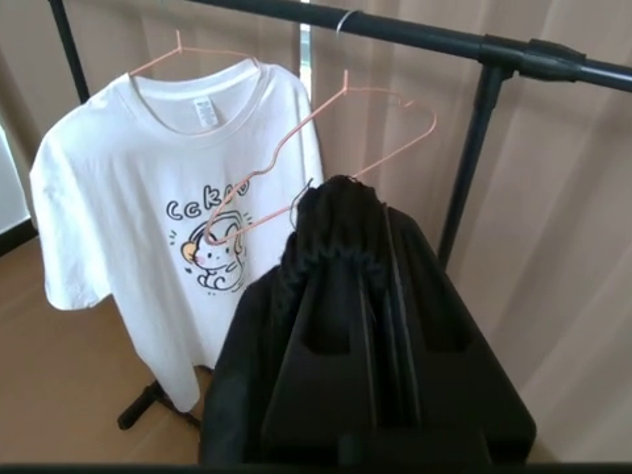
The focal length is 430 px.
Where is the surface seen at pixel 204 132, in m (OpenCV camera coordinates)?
(-0.175, -0.167, 0.695)

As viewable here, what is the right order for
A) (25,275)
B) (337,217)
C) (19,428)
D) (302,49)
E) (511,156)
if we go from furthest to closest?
(25,275)
(19,428)
(302,49)
(511,156)
(337,217)

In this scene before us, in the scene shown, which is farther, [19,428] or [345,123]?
[19,428]

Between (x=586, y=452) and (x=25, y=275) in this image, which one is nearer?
(x=586, y=452)

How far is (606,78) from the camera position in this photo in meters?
0.348

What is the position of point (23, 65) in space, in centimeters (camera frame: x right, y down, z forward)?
(-87.6, -51.5, 132.7)

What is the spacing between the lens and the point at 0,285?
172.2 centimetres

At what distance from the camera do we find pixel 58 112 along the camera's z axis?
1.372 meters

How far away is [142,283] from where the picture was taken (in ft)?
2.539

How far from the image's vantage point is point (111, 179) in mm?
657

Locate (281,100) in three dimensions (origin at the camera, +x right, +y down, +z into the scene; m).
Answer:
(-0.058, -0.233, 0.739)

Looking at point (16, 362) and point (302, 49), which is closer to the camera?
point (302, 49)

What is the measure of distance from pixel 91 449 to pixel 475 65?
1400mm

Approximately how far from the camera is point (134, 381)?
4.732 ft

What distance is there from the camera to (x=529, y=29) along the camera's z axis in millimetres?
571

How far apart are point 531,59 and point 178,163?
53.5 cm

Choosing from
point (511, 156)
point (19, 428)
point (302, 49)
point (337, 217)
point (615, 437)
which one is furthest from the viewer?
point (19, 428)

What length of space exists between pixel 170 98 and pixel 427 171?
466 mm

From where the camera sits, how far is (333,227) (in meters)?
0.104

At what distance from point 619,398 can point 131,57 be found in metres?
1.338

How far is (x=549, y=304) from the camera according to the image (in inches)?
32.96

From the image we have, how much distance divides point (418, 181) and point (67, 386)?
129.6cm

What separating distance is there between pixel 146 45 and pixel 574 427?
4.409 feet
